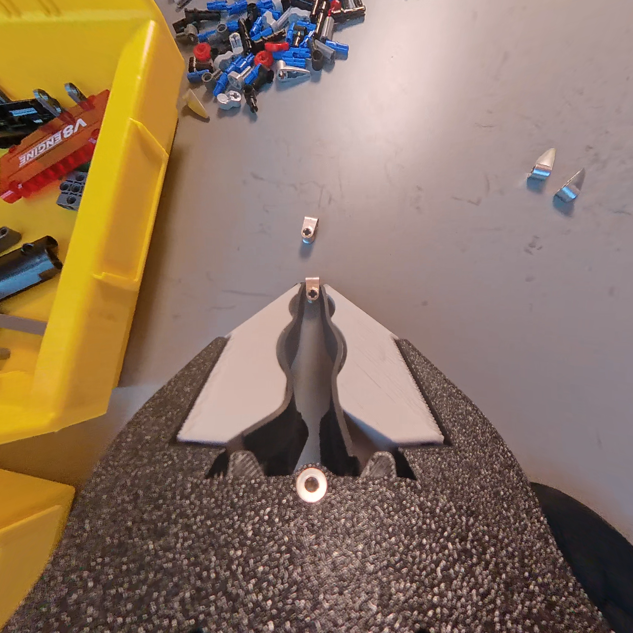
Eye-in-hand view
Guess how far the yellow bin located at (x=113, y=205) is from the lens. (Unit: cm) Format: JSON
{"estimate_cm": 12.0}
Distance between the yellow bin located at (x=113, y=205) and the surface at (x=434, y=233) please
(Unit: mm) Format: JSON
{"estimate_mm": 164}
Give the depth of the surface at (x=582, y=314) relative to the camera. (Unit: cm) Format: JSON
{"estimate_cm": 14.0}
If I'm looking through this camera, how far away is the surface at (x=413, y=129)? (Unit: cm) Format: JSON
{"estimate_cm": 16.7}
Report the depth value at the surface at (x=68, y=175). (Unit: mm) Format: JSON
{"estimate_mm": 172}
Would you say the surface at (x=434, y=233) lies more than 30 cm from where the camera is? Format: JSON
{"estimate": false}
